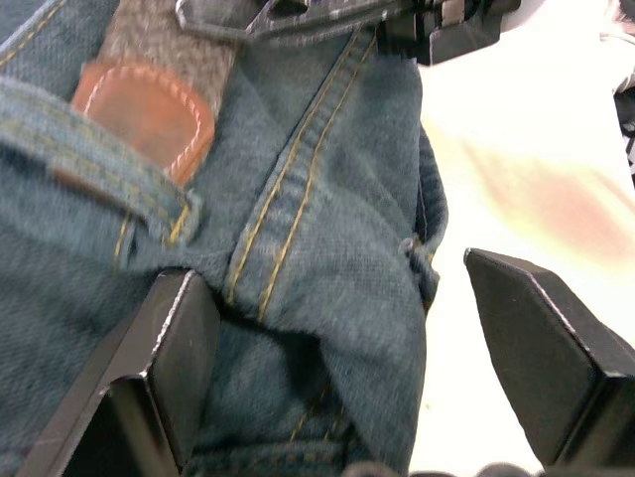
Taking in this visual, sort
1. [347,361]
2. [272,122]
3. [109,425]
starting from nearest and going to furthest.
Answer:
[109,425], [347,361], [272,122]

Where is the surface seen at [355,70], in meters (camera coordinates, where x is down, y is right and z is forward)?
(-0.061, 0.014, 0.144)

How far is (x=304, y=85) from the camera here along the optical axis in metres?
0.131

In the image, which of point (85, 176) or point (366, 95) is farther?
point (366, 95)

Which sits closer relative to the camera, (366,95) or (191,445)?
(191,445)

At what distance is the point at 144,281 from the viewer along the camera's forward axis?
0.077 m

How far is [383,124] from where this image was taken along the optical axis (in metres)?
0.136

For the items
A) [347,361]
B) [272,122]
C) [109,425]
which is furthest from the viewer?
[272,122]

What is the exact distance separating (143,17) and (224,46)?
0.87 inches

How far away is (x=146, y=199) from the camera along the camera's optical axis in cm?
8.9

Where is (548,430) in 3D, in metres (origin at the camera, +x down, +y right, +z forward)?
(0.033, 0.039, 0.067)

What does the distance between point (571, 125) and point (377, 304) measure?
0.247 metres

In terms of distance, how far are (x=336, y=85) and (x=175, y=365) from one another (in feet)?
0.353

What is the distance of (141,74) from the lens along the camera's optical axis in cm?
10.1

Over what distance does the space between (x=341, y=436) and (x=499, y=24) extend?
0.476 ft

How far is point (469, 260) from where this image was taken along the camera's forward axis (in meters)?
0.093

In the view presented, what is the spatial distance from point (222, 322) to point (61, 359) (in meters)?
0.032

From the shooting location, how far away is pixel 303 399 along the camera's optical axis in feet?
0.277

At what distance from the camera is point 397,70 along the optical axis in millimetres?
153

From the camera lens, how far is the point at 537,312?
0.069 meters

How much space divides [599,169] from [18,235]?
0.289 m

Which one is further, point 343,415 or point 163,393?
point 343,415

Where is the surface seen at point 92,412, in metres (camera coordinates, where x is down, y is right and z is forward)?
(0.024, -0.030, 0.053)
